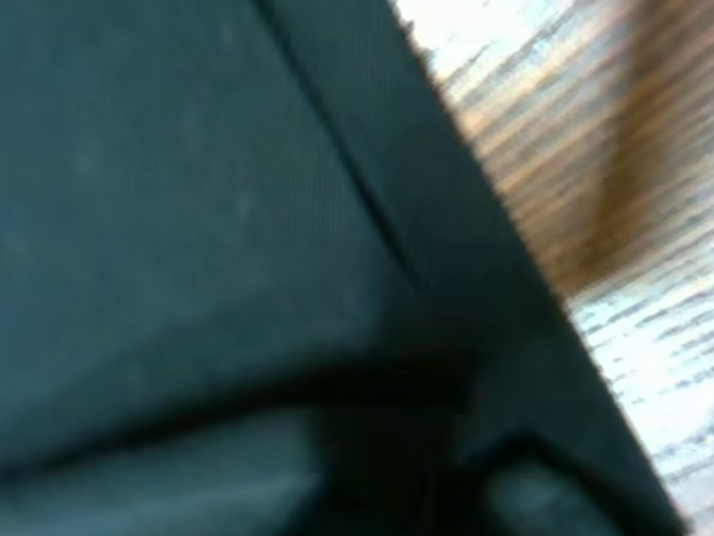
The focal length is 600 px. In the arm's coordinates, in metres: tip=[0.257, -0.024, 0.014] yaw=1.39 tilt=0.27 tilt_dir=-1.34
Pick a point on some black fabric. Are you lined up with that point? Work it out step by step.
Black fabric: at (202, 374)
Spot straight below the gripper: (424, 399)
Gap right in the picture ≈ -0.048 m
Gap up in the picture ≈ -0.006 m, ignoring height (the point only appears above the landing spot because of the viewpoint)
Picture right, in the arm's axes = (cos(yaw), sin(yaw)) = (cos(1.39), sin(1.39)) = (0.180, 0.984)
Picture up, in the arm's axes = (-sin(yaw), cos(yaw)) = (-0.984, 0.180)
Move = gap right × picture right + gap up × picture up = -0.048 × (0.180, 0.984) + (-0.006) × (-0.984, 0.180) = (-0.003, -0.048) m
Target = tip + move = (0.257, -0.024) + (-0.003, -0.048) = (0.254, -0.072) m
Length of the move = √((-0.003)² + (-0.048)²) = 0.048 m
Lined up (within 0.02 m)? 0.048 ≥ 0.02, so no
